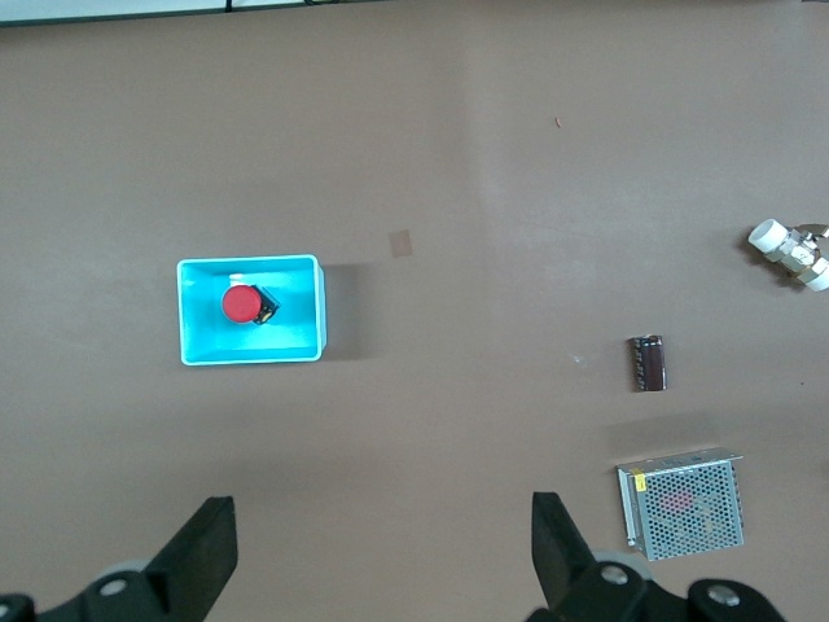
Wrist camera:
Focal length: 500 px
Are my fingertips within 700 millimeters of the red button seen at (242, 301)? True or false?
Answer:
True
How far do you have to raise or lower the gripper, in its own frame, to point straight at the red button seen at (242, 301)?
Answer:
Up: 48 millimeters
